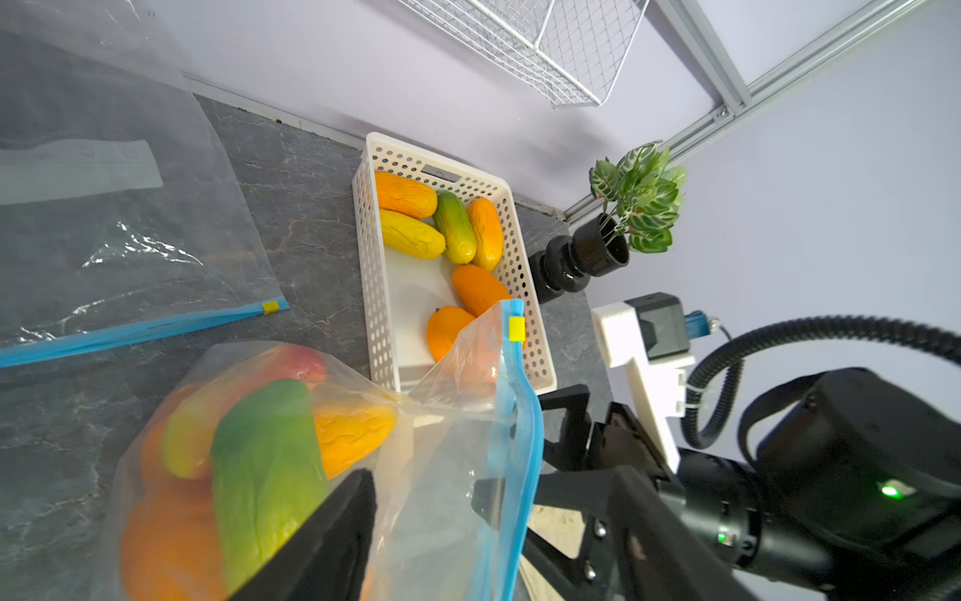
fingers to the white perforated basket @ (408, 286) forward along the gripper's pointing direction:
14.7 inches
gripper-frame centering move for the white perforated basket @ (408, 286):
4.3 inches left, then 4.7 inches down
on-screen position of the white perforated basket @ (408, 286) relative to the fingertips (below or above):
above
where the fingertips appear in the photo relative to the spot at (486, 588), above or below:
above
